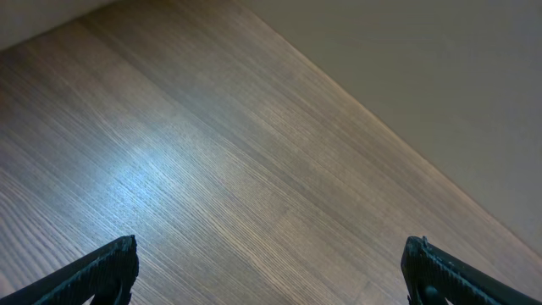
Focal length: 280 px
sensor-to-spot at pixel (434,290) distance: 8.0 centimetres.
deeper object, the spot at pixel (348,192) vs the spot at pixel (47,231): The spot at pixel (348,192).
dist the spot at pixel (150,47) to the spot at pixel (297,119): 28.9 centimetres.
estimated 3D distance, the spot at pixel (47,231) to the spot at pixel (348,192): 43.0 centimetres.
lens-to-spot at pixel (471,108) distance: 43.9 centimetres.
measured distance the spot at pixel (434,290) to the spot at pixel (232,96): 44.7 centimetres.
the spot at pixel (232,96) range from camera: 48.7 centimetres.
